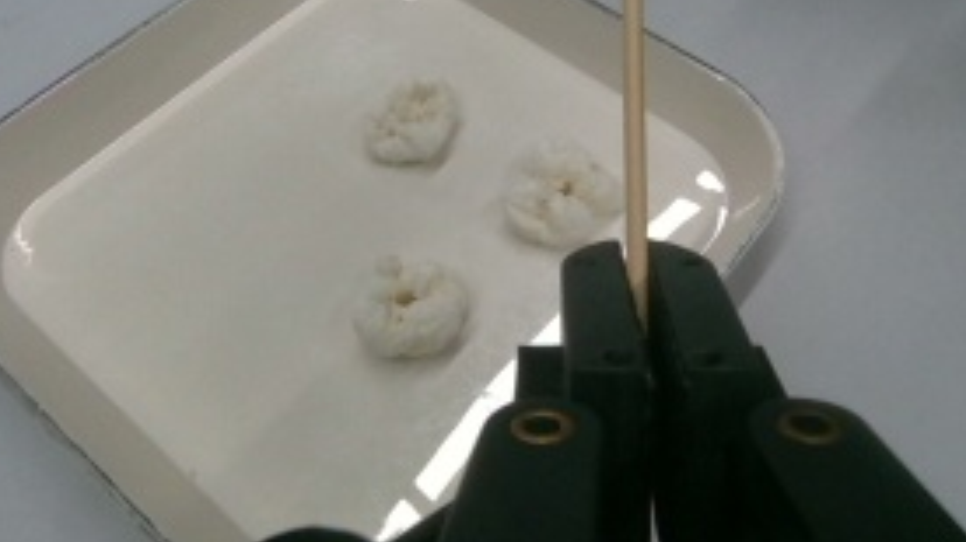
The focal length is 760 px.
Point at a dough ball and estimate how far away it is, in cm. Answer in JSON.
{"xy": [411, 309], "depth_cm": 15.7}
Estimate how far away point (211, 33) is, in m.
0.199
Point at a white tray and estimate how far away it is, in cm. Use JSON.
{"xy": [36, 141], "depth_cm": 17.8}
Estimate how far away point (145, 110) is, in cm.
19.3
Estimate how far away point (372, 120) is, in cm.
18.6
